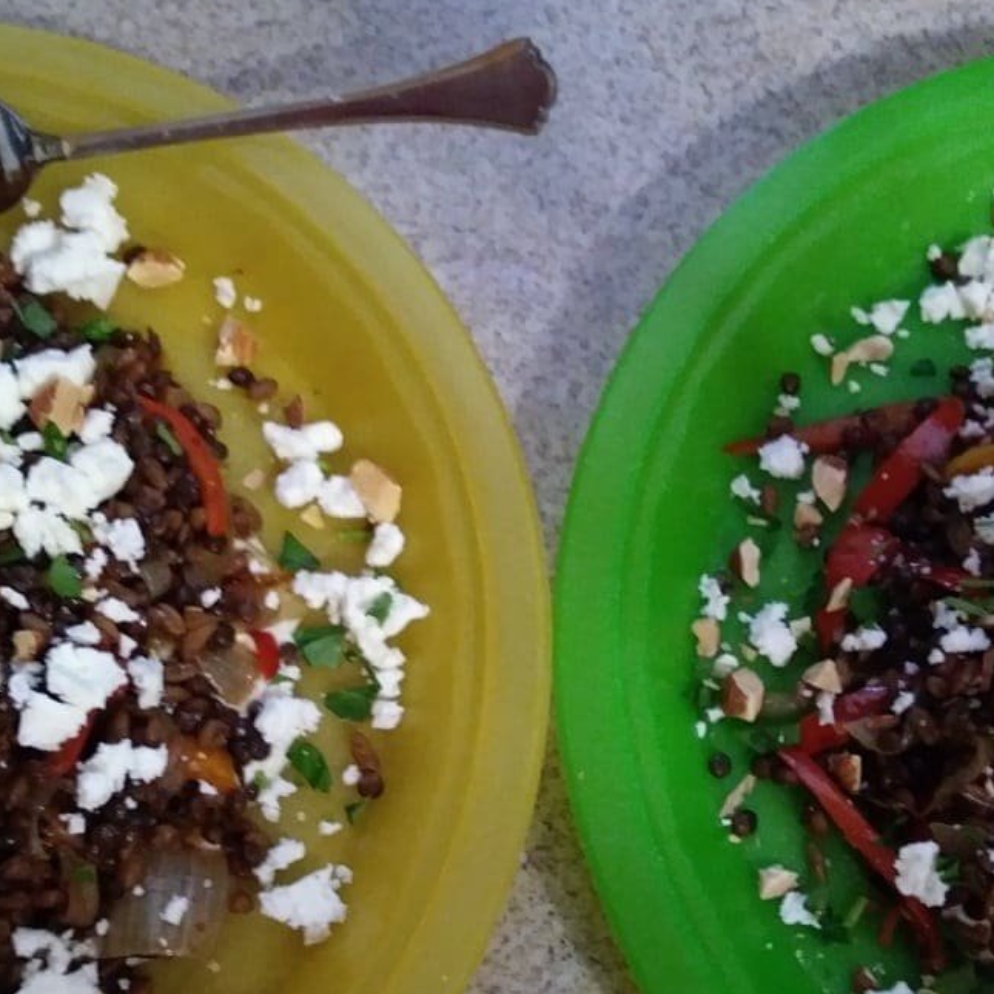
Input: How far from the camera would you say the red bell pepper slice at (863, 845) is in inches? Digits only.
Output: 15.4
Input: Tell me if the fork handle at (416, 96) is beyond 8.3 inches from the camera. Write 1 for yes and 0 for no.
Output: 1
Input: What's the distance to the fork at (10, 151) from the camera position in inches? Digits only.
Output: 15.5
Input: I want to know how far the fork handle at (416, 96) is from the fork at (10, 151). (in inches) Digits only.
Output: 3.6
Input: Camera distance of point (906, 728) in inches? Digits only.
Output: 15.3
